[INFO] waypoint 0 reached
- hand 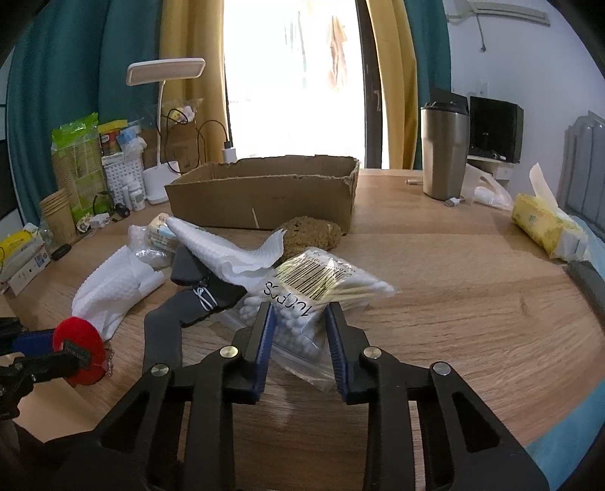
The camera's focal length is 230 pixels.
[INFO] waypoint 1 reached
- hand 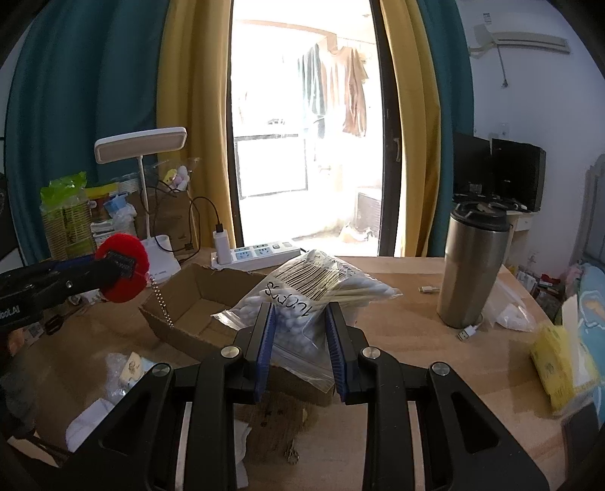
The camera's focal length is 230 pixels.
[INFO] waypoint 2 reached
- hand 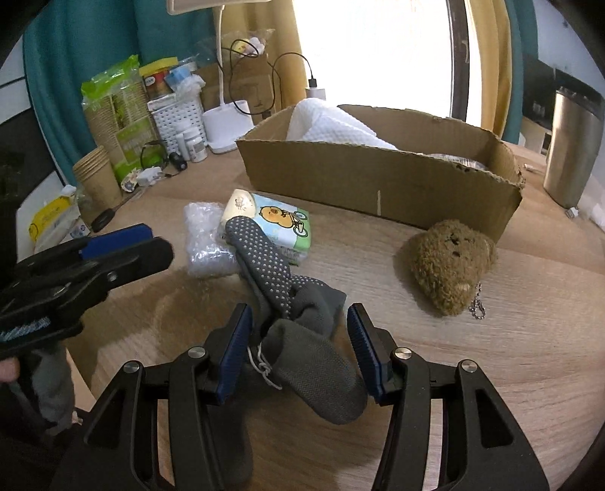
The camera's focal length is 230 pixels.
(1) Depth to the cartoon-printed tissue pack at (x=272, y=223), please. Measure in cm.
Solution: 15.6
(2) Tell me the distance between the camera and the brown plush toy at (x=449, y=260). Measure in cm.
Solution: 11.7
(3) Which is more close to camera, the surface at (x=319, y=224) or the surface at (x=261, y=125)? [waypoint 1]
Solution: surface at (x=261, y=125)
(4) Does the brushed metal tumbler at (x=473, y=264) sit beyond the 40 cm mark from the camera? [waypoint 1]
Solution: no
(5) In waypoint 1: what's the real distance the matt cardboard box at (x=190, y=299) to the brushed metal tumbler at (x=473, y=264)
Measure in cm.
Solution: 40.8
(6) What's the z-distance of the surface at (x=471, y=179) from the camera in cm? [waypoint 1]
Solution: 119.8
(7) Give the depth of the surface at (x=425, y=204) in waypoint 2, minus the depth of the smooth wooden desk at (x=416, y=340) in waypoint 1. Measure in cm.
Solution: -10.3
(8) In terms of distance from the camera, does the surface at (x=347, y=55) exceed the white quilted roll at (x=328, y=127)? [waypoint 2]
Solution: yes
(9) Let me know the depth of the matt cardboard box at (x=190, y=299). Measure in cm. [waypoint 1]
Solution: 34.1
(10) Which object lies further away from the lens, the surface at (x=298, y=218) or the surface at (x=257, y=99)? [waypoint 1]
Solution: surface at (x=298, y=218)
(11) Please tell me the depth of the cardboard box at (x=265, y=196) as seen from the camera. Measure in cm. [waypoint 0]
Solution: 25.1
